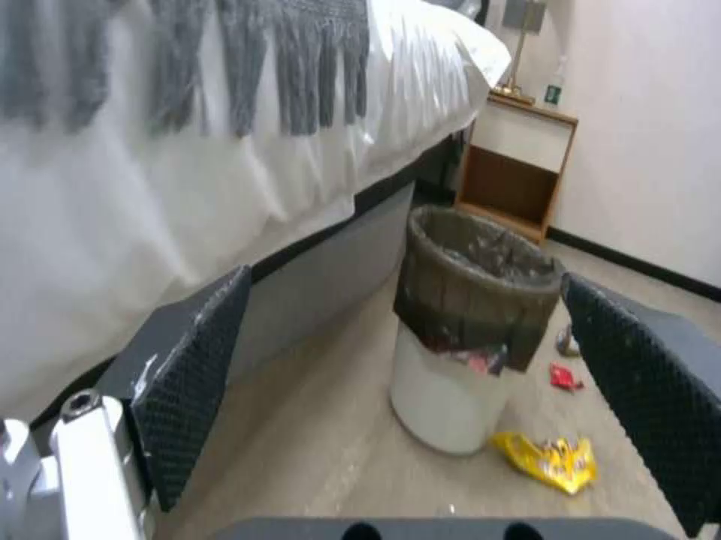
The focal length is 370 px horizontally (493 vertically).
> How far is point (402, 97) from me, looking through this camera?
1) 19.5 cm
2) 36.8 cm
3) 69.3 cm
3) 69.3 cm
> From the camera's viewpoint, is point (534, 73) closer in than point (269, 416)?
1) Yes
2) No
2) No
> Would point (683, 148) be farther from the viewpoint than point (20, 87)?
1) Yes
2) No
1) Yes
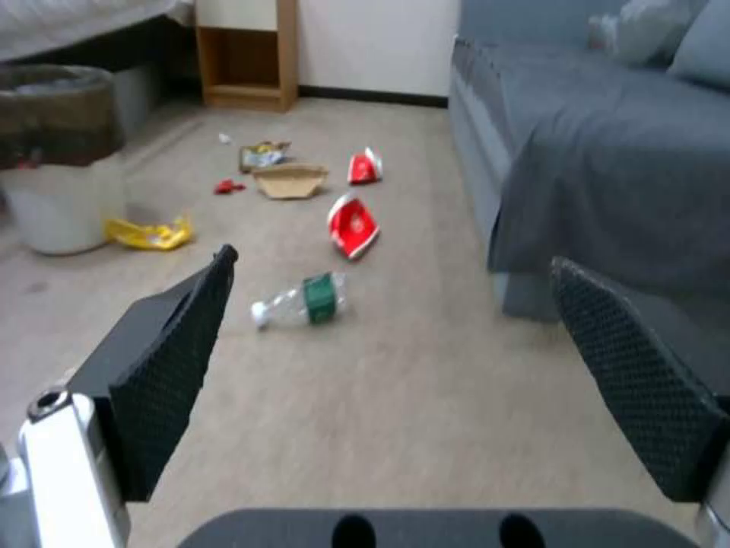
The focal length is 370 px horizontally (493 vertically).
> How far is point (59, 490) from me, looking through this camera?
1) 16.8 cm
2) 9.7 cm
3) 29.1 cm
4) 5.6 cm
4) 5.6 cm
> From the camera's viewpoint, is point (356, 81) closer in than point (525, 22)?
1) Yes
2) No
2) No
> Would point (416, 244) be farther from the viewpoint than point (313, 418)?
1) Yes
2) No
1) Yes
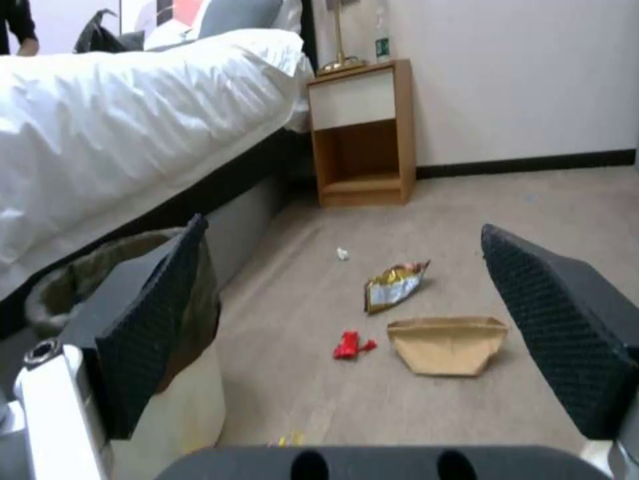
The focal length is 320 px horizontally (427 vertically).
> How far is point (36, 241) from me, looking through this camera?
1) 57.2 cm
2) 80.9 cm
1) 57.2 cm
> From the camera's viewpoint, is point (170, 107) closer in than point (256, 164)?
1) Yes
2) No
1) Yes
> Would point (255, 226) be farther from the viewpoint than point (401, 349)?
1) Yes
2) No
1) Yes
